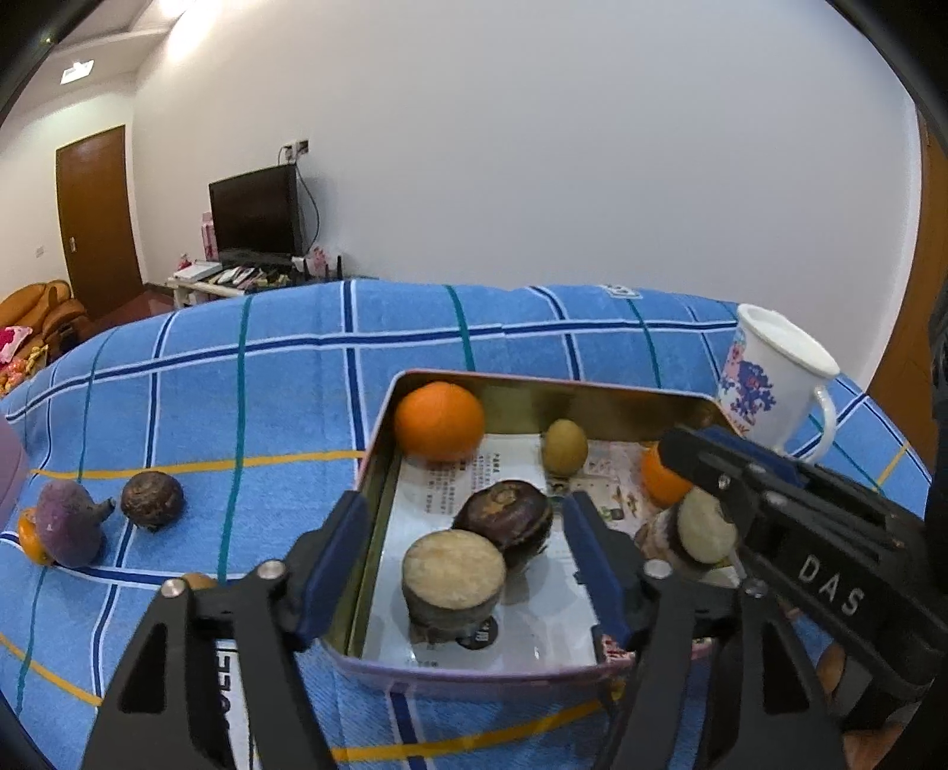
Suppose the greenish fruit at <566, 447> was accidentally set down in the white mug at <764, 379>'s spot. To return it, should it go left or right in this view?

left

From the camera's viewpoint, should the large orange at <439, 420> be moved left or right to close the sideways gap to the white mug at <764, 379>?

right

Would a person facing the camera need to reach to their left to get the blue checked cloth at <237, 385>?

no

